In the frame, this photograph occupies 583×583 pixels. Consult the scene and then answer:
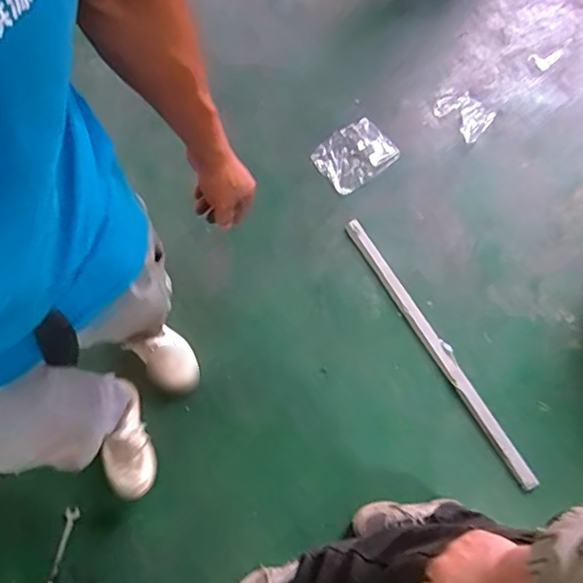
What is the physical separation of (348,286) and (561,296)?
1.800 feet

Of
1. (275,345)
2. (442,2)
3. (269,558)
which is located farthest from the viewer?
(442,2)

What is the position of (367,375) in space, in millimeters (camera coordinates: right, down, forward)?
(191, 209, 1401)

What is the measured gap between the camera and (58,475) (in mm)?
1286

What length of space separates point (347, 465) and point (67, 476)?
0.652 metres

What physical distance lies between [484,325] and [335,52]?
0.918 meters

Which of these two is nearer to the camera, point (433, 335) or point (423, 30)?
point (433, 335)

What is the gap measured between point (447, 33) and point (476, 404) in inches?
42.28

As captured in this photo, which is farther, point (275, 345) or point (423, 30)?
point (423, 30)

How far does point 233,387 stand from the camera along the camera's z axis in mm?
1363

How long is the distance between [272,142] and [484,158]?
590 mm

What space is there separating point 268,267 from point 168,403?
424mm

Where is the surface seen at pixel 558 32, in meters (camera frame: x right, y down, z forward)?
(0.793, -0.770, 1.651)

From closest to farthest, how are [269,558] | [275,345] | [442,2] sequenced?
[269,558]
[275,345]
[442,2]

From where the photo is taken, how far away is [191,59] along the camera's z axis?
1.674 ft

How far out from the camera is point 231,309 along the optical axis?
1.418 metres

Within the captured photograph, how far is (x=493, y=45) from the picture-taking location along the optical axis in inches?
65.19

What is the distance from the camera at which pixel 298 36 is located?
1.672m

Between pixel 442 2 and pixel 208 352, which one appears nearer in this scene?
pixel 208 352

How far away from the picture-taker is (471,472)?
1319mm

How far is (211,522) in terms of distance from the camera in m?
1.300

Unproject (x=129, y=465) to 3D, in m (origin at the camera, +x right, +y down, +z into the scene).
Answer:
(-0.354, 0.378, 1.215)

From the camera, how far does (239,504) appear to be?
131.0cm
